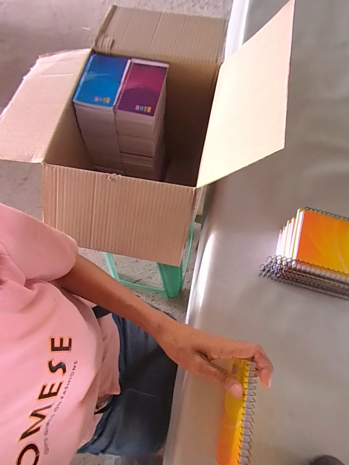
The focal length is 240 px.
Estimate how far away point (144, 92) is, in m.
0.46
